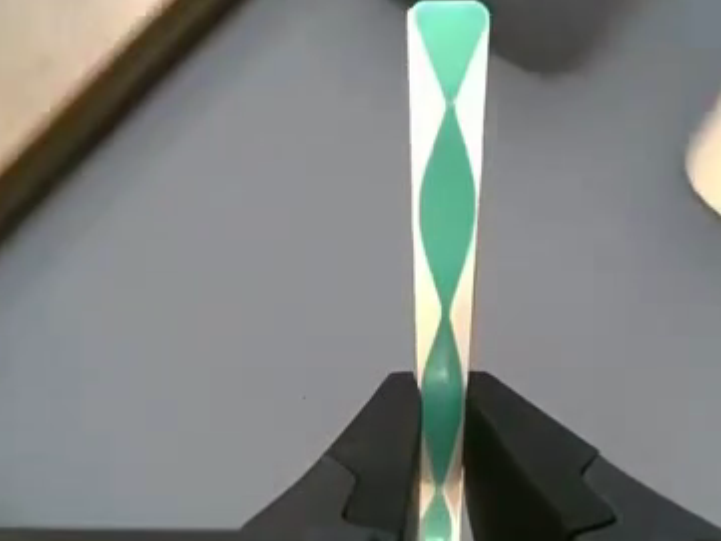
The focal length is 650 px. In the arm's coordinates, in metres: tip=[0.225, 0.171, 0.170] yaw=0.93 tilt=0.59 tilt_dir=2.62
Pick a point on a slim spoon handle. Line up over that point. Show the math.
Slim spoon handle: at (448, 220)
Going straight down, the gripper lands at: (434, 424)
Offset right in the image ≈ 0.001 m
Offset up in the image ≈ 0.020 m
Image right, in the arm's axes = (cos(yaw), sin(yaw)) = (cos(0.93), sin(0.93)) = (0.598, 0.802)
Image up, in the arm's axes = (-sin(yaw), cos(yaw)) = (-0.802, 0.598)
Move = offset right × image right + offset up × image up = 0.001 × (0.598, 0.802) + 0.020 × (-0.802, 0.598) = (-0.015, 0.013) m
Target = tip + move = (0.225, 0.171) + (-0.015, 0.013) = (0.210, 0.184) m
Length of the move = √((-0.015)² + 0.013²) = 0.01985 m
Lined up before the move (within 0.02 m)? 0.01985 < 0.02, so yes
